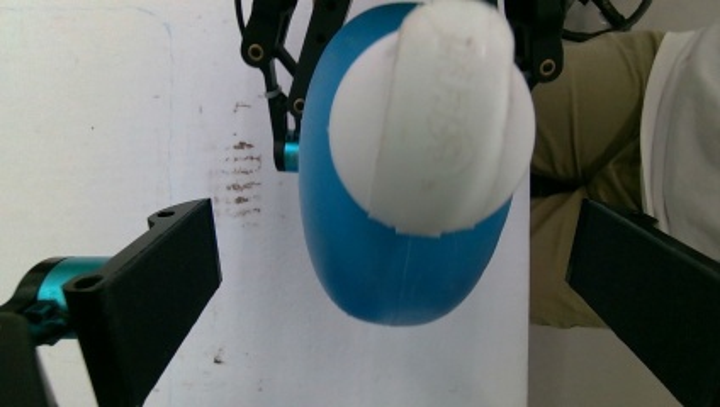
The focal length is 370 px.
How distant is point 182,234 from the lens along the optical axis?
0.271 feet

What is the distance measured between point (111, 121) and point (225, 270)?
0.159 m

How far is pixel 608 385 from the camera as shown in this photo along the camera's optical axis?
37.26 inches

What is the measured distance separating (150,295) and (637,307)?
0.098m

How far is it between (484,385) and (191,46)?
0.375 meters

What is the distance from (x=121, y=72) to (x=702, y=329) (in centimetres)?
38.2

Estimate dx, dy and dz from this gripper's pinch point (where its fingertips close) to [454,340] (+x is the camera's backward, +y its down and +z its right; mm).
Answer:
(-191, 106, 68)

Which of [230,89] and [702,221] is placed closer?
[230,89]

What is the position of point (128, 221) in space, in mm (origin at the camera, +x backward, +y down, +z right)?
(-308, 15, -195)

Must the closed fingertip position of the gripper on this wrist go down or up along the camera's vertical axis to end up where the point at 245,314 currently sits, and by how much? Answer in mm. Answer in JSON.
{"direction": "down", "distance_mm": 85}

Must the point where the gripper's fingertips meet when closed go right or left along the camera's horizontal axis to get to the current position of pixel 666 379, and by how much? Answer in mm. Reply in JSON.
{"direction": "right", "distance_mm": 49}

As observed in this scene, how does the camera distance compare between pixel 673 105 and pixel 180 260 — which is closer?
pixel 180 260

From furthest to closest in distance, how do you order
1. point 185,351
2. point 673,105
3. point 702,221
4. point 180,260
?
point 673,105 > point 702,221 > point 185,351 > point 180,260

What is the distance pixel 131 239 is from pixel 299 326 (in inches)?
6.25

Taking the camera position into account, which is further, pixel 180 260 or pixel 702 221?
pixel 702 221

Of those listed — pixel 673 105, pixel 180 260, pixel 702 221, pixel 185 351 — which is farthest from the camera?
pixel 673 105

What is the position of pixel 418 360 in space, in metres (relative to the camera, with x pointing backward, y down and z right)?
(-0.304, 0.130, 0.048)

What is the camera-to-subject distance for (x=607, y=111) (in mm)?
417

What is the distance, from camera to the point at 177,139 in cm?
30.8

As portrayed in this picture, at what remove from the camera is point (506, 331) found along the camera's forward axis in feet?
0.998

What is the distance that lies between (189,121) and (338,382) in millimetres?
251

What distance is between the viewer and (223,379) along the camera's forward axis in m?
0.306

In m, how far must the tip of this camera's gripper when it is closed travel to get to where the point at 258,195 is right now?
0.215

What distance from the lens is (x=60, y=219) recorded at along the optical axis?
30.9cm

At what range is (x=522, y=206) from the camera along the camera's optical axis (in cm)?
30.5

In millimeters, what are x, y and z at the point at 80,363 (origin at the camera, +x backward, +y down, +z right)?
(-308, 135, -235)

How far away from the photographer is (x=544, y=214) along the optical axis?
1.503 feet
